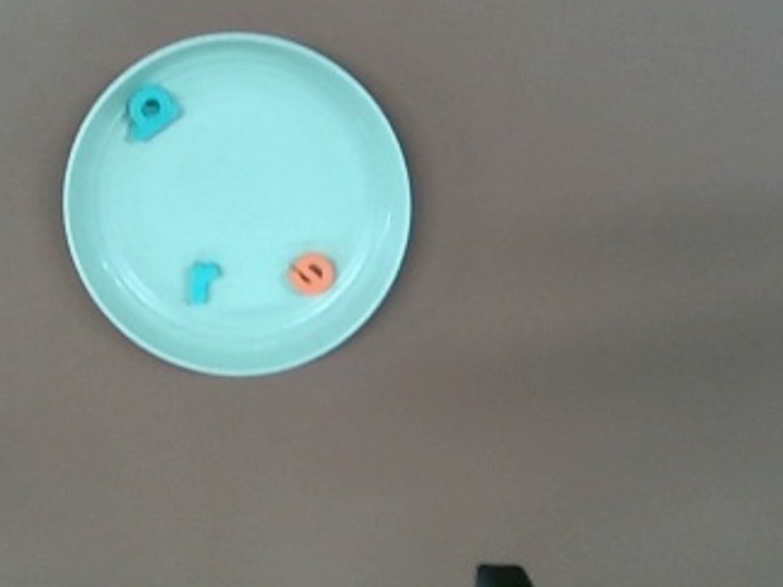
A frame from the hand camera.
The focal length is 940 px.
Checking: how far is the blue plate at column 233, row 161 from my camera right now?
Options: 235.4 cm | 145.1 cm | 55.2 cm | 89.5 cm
55.2 cm
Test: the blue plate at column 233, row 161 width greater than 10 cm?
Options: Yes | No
Yes
